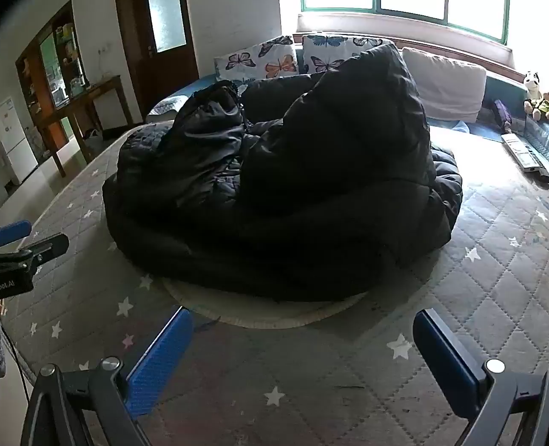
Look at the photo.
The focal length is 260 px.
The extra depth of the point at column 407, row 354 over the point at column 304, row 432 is 3 cm.
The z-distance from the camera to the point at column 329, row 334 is 21 cm.
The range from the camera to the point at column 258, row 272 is 24 cm.
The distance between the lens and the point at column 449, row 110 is 136 cm.
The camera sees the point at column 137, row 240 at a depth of 28 cm.
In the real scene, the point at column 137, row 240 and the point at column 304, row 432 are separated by 26 cm, point to point.
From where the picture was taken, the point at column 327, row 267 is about 22 cm away.
